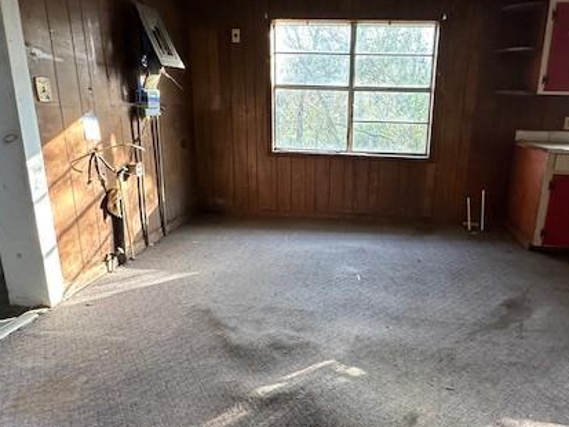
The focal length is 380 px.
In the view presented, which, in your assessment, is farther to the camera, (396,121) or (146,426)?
(396,121)

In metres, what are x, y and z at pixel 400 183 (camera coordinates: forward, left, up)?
(3.77, -1.22, 0.31)

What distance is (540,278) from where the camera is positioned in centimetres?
260

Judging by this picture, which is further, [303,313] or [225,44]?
[225,44]

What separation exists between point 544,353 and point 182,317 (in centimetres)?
200

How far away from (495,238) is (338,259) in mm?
1565

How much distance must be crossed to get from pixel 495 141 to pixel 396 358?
2.58m

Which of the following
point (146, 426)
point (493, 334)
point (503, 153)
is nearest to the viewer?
point (146, 426)

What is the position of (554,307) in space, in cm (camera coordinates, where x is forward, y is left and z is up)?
(224, -172, -60)

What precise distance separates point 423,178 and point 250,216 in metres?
1.88

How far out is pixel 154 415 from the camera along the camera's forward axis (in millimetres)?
1701

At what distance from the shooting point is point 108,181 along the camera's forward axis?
289 cm

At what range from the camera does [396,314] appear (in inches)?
90.0

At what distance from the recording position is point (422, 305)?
237cm

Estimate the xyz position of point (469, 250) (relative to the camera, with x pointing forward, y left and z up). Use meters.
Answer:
(3.13, -1.62, -0.31)

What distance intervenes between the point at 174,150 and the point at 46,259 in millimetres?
1611

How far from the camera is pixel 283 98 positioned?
3.83 meters

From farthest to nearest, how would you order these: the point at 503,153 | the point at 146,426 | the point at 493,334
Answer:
1. the point at 503,153
2. the point at 493,334
3. the point at 146,426

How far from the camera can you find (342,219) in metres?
3.99

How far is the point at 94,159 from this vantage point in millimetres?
2719

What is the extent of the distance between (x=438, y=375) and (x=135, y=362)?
1.46 meters

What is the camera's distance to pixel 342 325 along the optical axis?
7.25ft
